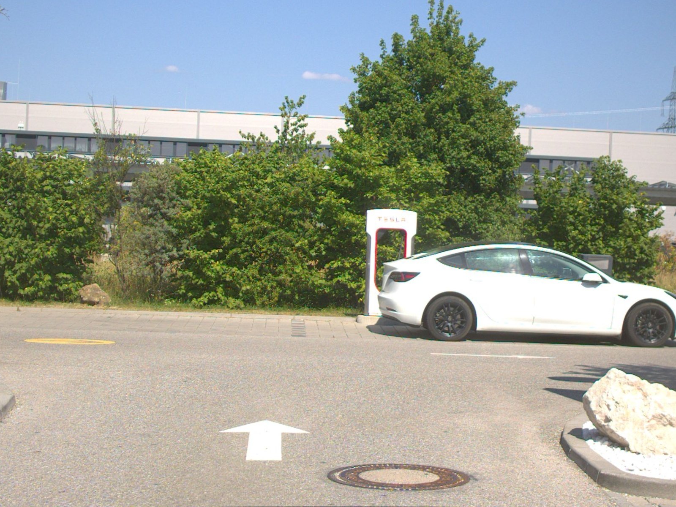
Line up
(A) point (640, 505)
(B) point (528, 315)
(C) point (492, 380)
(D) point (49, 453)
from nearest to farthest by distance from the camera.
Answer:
(A) point (640, 505), (D) point (49, 453), (C) point (492, 380), (B) point (528, 315)

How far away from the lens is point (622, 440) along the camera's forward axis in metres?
8.60

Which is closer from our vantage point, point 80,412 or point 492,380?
point 80,412

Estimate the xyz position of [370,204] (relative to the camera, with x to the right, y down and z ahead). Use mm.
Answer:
(563, -854, 25263)

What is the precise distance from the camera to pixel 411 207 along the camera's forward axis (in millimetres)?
24876

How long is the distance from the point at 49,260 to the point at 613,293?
9866mm

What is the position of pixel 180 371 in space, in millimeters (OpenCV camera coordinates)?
(-1405, 1047, 12922)

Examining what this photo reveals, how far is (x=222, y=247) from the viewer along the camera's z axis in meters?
25.6

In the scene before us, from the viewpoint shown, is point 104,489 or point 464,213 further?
point 464,213

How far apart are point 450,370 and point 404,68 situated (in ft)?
49.8

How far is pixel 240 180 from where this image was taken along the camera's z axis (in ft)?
80.7

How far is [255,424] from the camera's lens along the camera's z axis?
9881 millimetres

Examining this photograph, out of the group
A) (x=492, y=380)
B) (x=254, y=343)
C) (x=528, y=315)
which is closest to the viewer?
(x=492, y=380)

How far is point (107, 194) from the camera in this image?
25.9 meters

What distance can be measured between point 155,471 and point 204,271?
17.1 m

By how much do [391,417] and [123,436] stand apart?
2.08m

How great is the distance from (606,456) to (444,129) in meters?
19.0

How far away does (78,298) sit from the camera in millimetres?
25822

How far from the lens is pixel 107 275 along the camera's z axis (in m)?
28.2

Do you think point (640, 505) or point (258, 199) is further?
point (258, 199)

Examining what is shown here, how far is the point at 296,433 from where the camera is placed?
950cm

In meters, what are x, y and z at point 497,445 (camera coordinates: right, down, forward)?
(1.01, 1.21, 9.17)

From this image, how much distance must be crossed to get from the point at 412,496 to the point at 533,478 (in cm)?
95
